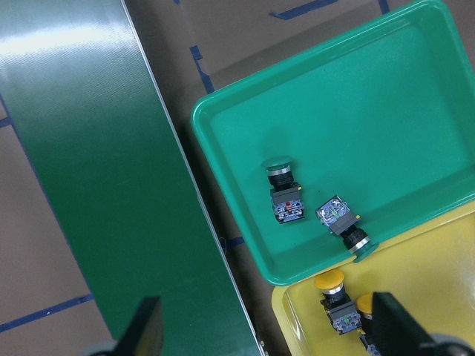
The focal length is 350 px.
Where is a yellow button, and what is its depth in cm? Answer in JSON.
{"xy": [329, 279], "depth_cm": 43.9}
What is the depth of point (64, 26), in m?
0.34
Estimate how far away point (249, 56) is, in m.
0.42
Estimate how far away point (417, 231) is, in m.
0.43
